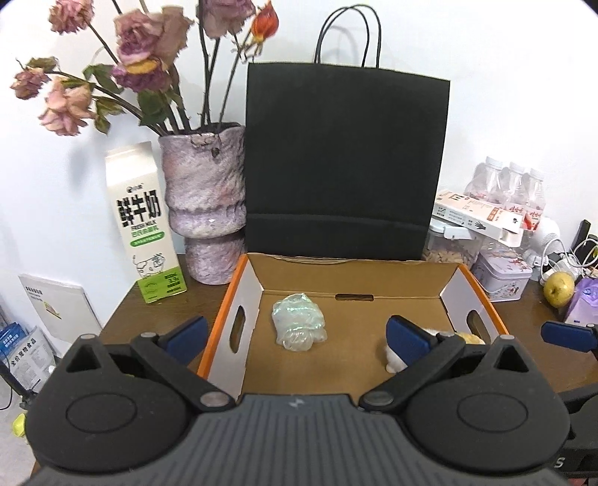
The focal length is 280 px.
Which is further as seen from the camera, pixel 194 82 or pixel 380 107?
pixel 194 82

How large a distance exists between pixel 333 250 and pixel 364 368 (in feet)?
0.545

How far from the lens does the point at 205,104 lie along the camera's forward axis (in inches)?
11.19

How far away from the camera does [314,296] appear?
41.5 centimetres

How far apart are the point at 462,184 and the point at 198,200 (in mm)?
446

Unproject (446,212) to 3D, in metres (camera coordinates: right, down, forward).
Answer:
(0.221, -0.054, 0.372)

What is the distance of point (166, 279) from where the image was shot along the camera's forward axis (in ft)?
1.280

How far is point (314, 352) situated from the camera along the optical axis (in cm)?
32.6

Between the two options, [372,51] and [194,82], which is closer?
[372,51]

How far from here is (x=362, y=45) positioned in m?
0.337

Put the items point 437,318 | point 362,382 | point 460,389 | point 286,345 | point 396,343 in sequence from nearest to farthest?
point 460,389, point 396,343, point 362,382, point 286,345, point 437,318

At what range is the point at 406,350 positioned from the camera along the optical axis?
11.5 cm

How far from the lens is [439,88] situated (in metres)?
0.261

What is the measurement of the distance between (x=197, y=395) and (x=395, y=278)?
14.73 inches

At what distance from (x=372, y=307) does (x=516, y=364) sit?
13.23 inches

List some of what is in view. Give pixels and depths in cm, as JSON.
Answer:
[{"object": "plastic wrap", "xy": [299, 322], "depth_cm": 30.8}]

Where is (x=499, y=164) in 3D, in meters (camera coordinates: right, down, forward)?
(0.349, -0.147, 0.373)

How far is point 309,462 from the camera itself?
4.1 centimetres
